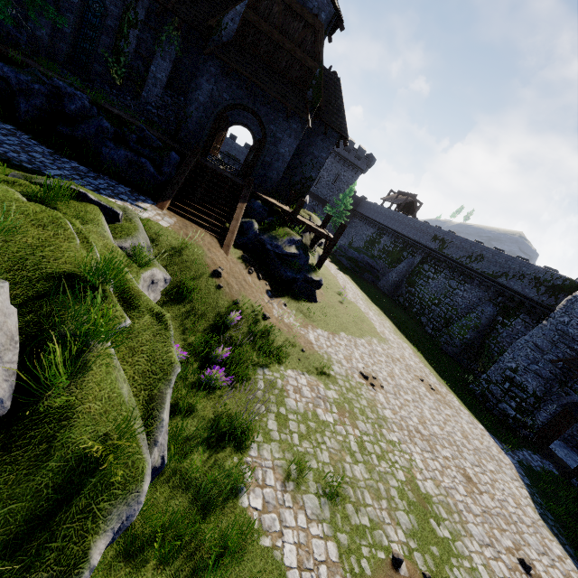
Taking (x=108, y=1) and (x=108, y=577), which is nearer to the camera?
(x=108, y=577)

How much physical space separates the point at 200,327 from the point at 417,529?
788 centimetres

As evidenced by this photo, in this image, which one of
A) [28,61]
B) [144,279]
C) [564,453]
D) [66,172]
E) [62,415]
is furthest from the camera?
[564,453]

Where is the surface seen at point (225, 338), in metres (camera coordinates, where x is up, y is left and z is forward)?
(-1.63, 2.11, 9.59)

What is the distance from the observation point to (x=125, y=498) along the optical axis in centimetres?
373

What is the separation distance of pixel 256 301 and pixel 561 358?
63.7 ft

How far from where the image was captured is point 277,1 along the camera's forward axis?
14539mm

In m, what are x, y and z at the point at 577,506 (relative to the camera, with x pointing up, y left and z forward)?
(-10.40, -13.82, 13.84)

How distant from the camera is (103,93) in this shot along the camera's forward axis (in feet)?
55.9

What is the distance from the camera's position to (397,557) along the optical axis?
609 centimetres

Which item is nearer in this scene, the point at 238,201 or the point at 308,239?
the point at 238,201

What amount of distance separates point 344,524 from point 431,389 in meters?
11.7

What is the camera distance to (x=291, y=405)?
340 inches

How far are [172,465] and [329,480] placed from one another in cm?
369

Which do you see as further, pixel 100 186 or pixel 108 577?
pixel 100 186

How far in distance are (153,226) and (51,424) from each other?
7410 millimetres

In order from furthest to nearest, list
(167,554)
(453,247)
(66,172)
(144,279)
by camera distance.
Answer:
(453,247)
(66,172)
(144,279)
(167,554)

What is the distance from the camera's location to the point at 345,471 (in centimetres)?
752

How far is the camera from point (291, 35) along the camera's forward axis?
50.0ft

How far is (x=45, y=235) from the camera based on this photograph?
4.96 metres

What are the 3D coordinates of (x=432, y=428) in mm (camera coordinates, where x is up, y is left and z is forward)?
(-5828, -5979, 12070)

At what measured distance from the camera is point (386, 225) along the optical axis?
45938 millimetres

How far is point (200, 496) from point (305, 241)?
56.1 ft
